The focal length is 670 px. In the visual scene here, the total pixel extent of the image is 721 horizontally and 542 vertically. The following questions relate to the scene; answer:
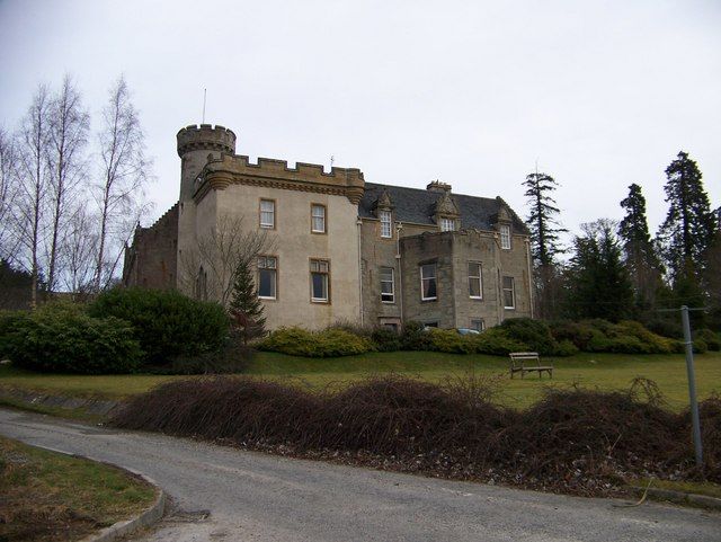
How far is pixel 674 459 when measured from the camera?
8727mm

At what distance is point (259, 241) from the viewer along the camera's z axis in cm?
3544

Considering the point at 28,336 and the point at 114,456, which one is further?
the point at 28,336

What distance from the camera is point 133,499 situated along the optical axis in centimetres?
727

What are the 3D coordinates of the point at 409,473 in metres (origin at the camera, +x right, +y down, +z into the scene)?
(0.70, 2.91, 9.64)

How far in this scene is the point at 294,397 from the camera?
12.2 meters

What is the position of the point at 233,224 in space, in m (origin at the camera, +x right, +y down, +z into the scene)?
(-6.65, -2.42, 35.28)

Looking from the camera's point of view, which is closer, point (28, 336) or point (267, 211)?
point (28, 336)

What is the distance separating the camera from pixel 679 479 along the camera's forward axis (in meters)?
8.28

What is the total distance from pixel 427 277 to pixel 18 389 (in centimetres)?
2613

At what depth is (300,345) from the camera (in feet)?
100

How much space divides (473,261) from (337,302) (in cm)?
882

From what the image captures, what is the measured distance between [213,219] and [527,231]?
2303 cm

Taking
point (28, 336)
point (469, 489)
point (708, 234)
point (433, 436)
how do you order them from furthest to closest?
point (708, 234) > point (28, 336) > point (433, 436) > point (469, 489)

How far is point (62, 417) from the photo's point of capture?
15.7 meters

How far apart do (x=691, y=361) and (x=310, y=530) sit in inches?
199

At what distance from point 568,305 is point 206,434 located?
125 ft

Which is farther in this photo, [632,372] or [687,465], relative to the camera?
[632,372]

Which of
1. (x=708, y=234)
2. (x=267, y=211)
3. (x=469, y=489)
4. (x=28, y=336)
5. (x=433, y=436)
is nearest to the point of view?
(x=469, y=489)

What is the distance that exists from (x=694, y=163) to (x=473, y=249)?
3357cm

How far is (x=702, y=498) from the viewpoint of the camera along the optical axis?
24.8 ft

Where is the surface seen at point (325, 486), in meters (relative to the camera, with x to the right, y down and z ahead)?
(-0.46, 2.78, 8.68)

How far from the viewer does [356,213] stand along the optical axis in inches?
1567
